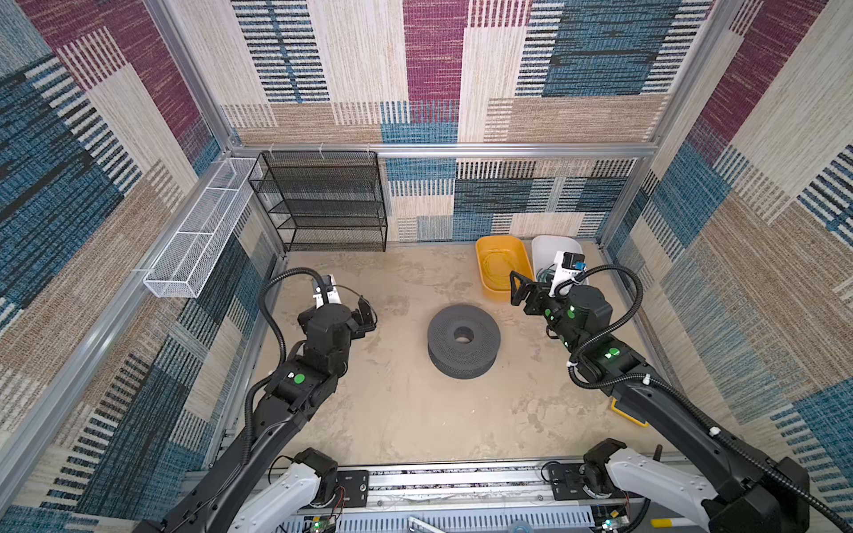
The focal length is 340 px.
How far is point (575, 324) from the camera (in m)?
0.572
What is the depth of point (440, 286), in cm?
111.2
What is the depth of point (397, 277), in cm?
114.4
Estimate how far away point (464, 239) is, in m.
1.276
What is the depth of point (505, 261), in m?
1.174
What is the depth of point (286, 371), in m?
0.514
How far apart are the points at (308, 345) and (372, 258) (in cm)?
68.7
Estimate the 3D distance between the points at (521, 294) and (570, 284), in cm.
9.2
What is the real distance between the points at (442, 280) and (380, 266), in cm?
22.1
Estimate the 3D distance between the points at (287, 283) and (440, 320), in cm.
55.4
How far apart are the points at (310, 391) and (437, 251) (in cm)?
79.0
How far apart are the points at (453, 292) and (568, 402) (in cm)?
45.1
